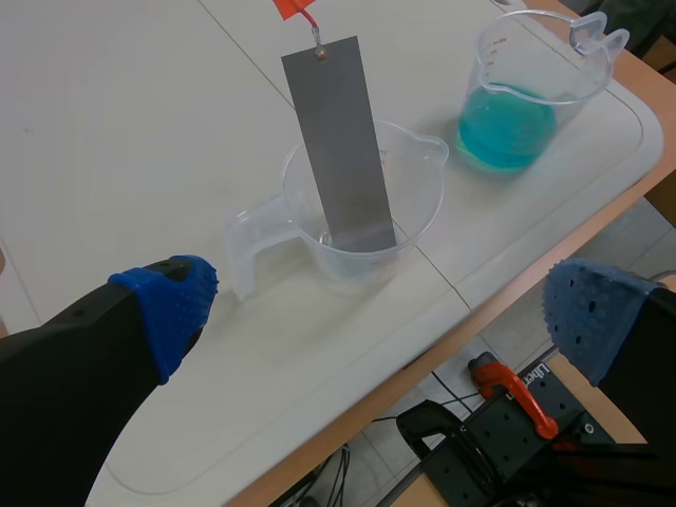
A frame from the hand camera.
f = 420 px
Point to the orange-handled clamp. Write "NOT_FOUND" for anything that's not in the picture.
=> 512,386
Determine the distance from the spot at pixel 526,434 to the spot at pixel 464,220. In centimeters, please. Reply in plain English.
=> Straight-line distance, the spot at pixel 526,434 to the spot at pixel 464,220: 26.5 centimeters.
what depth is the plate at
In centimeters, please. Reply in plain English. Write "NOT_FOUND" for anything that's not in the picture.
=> Seen from the camera, the plate lies at a depth of 25.8 centimeters.
